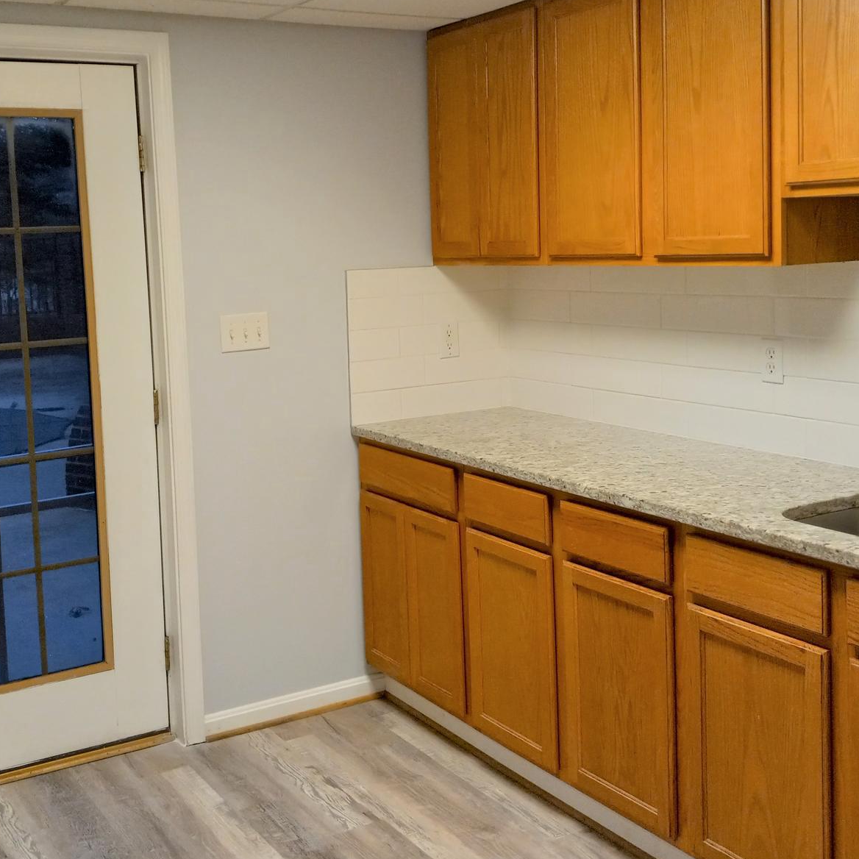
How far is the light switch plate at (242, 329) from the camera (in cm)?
359.4
